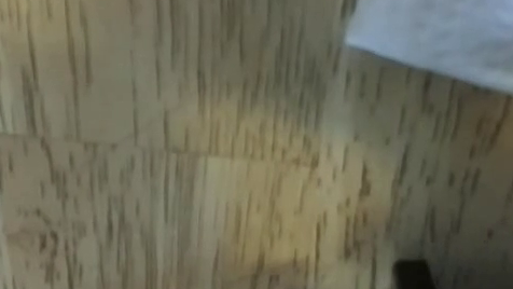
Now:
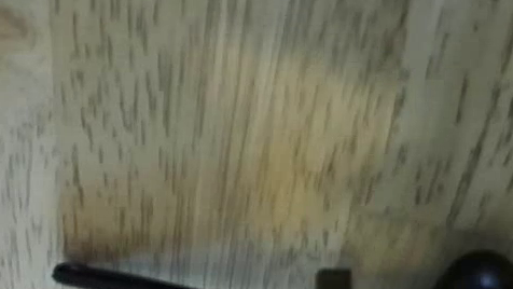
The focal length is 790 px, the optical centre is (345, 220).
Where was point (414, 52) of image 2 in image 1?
out of view
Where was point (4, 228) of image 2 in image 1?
out of view
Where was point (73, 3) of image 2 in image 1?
out of view
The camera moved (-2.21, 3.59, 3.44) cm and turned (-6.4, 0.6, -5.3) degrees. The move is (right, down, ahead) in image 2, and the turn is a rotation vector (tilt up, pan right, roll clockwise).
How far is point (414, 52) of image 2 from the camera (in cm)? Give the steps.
Match in image 1: out of view, so can't triangulate
Depth by eye ≈ 14.5 cm
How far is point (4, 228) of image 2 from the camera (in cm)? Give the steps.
Match in image 1: out of view, so can't triangulate
Depth by eye ≈ 18.0 cm
